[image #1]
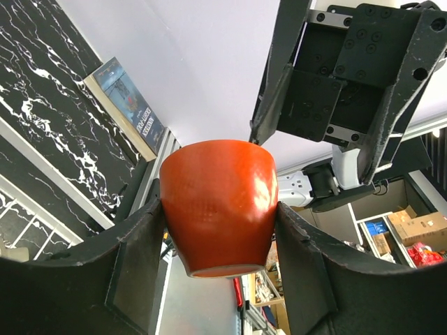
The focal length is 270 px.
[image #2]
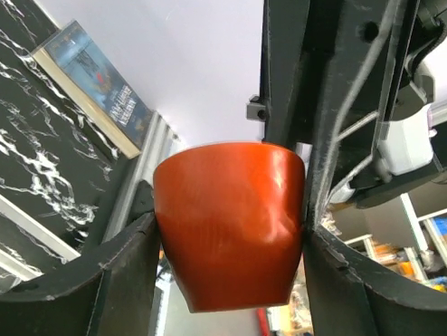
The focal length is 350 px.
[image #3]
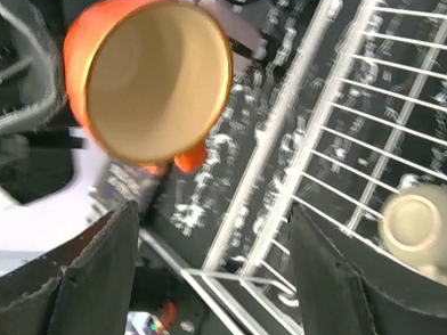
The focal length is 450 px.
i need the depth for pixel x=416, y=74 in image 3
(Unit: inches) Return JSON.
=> {"result_in": 17.7}
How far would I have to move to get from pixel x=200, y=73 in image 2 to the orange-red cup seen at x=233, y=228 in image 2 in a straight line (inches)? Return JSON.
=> {"result_in": 24.8}
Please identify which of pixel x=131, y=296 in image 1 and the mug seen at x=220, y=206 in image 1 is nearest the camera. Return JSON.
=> {"result": "pixel x=131, y=296 in image 1"}
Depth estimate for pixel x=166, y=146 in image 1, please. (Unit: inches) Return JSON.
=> {"result_in": 28.9}
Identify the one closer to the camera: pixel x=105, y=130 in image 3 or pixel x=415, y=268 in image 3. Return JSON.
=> {"result": "pixel x=105, y=130 in image 3"}
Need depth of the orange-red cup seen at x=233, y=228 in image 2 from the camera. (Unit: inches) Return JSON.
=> {"result_in": 4.6}
